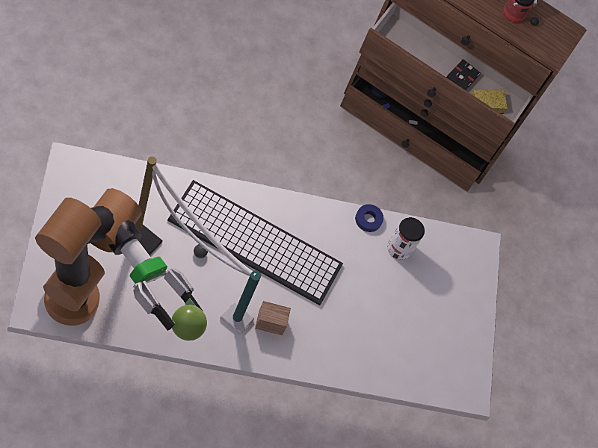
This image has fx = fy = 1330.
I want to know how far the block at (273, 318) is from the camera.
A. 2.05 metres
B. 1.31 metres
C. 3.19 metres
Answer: C.
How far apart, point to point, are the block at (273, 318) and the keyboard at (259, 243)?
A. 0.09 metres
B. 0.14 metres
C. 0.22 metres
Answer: C.
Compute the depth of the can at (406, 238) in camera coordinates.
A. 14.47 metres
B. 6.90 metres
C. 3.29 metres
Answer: C.
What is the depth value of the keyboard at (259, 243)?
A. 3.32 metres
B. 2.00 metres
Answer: A.
